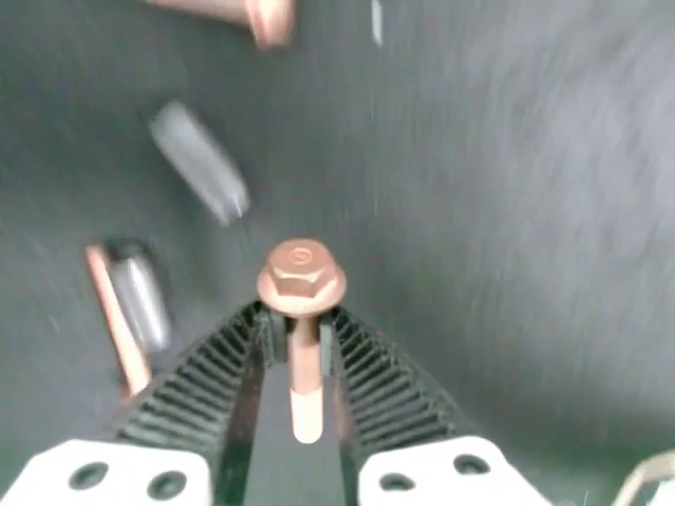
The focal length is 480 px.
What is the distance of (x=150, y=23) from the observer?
0.16m

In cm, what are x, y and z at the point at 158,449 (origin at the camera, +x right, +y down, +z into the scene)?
(-2.9, 3.1, 7.6)

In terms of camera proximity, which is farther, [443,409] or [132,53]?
[132,53]

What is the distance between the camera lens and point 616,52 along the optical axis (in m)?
0.16

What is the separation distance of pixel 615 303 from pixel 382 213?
0.10 metres

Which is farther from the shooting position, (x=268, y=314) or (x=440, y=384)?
(x=440, y=384)

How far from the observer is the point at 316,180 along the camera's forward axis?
0.18 meters

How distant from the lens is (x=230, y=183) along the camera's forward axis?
0.18m

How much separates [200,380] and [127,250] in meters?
0.12

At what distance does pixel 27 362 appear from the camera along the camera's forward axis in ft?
0.71

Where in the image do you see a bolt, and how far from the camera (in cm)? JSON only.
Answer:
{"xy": [302, 283], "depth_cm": 11.4}

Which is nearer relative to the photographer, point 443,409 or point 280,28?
point 443,409

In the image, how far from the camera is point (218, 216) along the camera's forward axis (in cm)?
18.5

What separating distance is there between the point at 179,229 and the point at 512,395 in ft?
0.54

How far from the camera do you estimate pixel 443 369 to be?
0.702 feet

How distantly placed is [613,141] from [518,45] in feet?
0.16

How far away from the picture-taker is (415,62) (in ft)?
0.53

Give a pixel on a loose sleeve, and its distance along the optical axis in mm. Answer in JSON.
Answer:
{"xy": [200, 163], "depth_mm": 175}

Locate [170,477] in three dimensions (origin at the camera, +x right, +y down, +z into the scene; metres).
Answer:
(-0.025, 0.033, 0.071)
